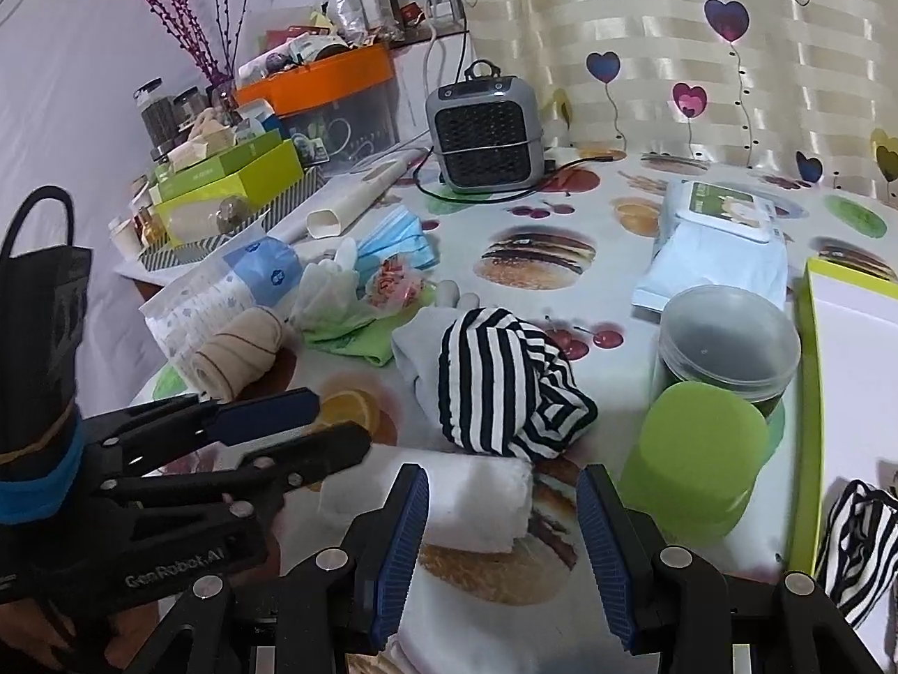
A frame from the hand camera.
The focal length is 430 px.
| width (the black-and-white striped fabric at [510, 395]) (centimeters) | 7.6 |
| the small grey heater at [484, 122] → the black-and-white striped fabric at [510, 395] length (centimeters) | 32.7 |
